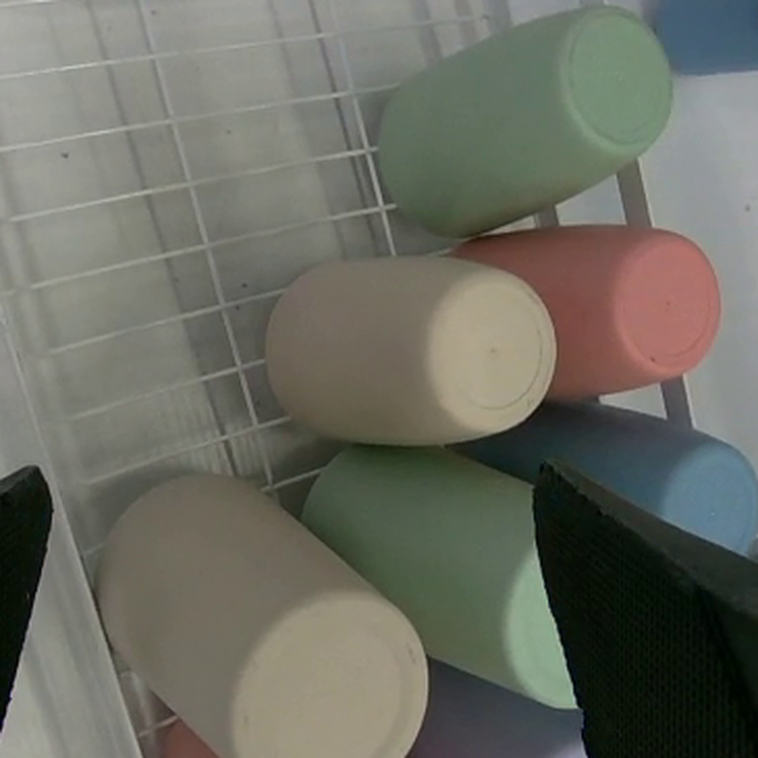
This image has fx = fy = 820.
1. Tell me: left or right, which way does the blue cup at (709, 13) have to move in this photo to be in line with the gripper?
left
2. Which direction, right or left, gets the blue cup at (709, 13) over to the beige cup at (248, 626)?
left
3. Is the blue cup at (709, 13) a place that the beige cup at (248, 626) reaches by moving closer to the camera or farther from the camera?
farther
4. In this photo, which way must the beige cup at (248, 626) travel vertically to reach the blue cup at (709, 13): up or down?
up
